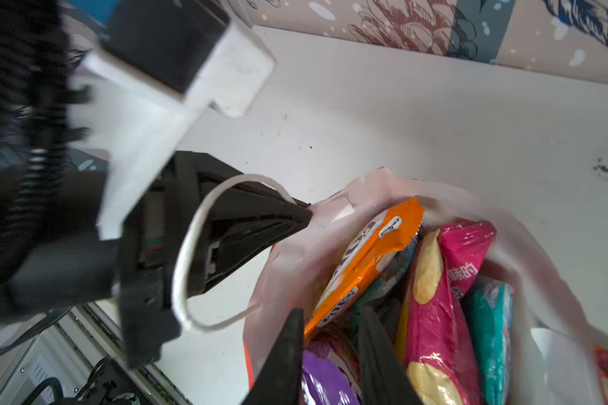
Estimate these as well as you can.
Query: Quick one: is the orange packet at pixel column 388, row 232 leftward of the tool tip?
Result: no
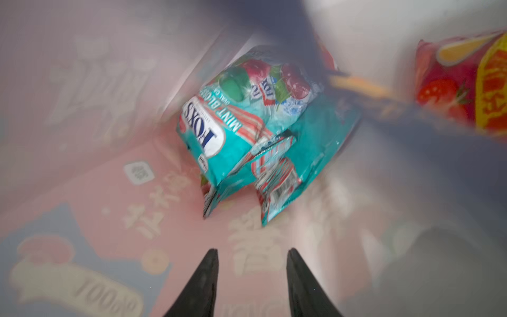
Query: Quick one: is the chip bag at pixel column 460, row 65 leftward of the tool tip?
Result: no
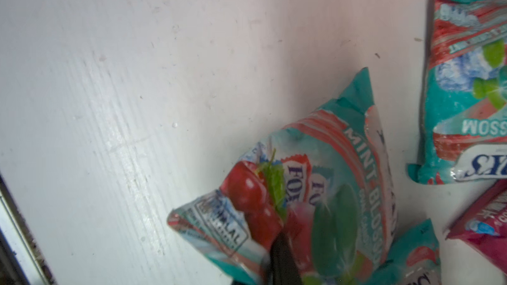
Query: Quick one: is the bagged packet at pixel column 486, row 117 leftward of the tool tip?
Result: no
